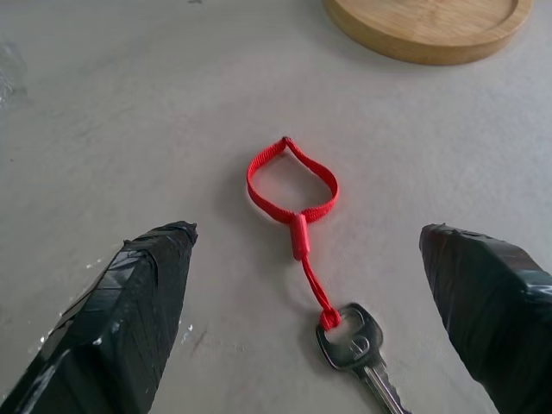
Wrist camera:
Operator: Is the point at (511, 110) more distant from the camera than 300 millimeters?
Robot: no
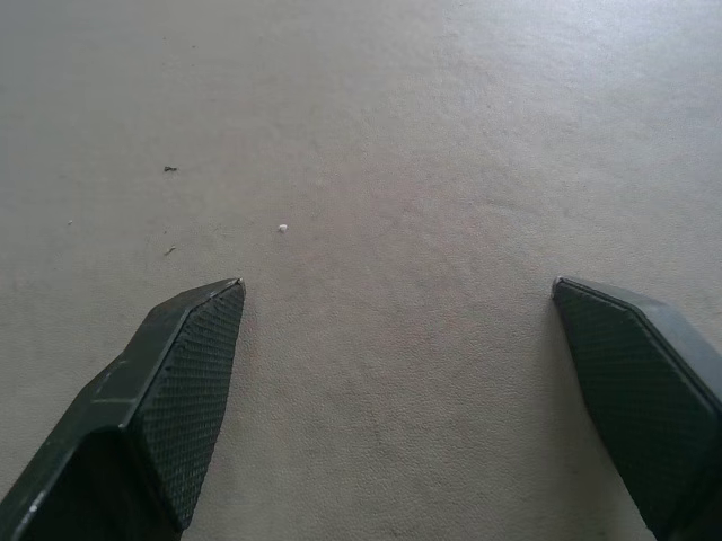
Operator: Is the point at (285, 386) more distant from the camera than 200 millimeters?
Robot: no
